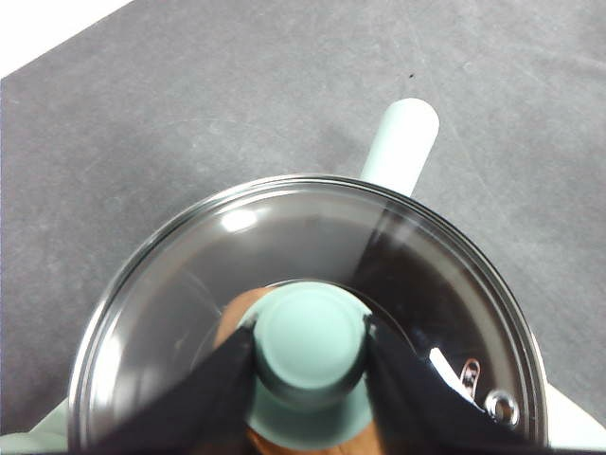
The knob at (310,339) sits 0.109 m from the camera.
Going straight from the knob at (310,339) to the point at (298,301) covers 0.010 m.
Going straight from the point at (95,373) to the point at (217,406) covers 0.088 m.
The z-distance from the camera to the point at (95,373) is 0.150 m.
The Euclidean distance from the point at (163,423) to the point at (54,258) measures 0.297 m.
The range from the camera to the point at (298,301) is 0.114 m.
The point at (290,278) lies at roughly 0.186 m from the camera.
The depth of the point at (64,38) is 0.427 m.
